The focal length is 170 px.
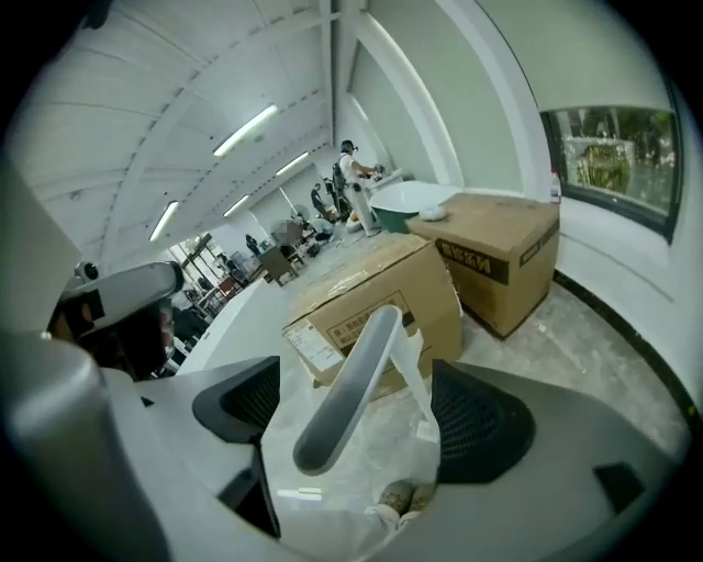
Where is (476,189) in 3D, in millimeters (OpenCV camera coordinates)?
(1101, -819, 1174)

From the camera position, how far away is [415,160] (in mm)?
1810

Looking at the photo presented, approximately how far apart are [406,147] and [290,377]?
2.892 metres

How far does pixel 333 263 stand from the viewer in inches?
108.60

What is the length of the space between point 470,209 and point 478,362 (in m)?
0.792

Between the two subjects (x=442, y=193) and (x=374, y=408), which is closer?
(x=374, y=408)

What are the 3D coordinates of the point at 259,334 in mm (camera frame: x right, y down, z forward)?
(-923, 531, 1471)

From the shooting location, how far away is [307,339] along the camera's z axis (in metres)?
0.497

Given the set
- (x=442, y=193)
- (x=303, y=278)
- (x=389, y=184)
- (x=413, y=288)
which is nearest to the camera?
(x=413, y=288)

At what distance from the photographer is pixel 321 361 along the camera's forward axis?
51.6 cm

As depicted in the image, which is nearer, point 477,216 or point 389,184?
point 477,216

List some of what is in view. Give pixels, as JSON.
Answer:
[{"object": "dustpan", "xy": [346, 379]}]

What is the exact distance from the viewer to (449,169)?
123.2 centimetres

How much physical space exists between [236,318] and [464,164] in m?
2.467

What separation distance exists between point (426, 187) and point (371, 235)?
139.8 cm

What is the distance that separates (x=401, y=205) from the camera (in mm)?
1843

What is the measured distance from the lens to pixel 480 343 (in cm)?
70.5

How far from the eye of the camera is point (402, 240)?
1.769 ft
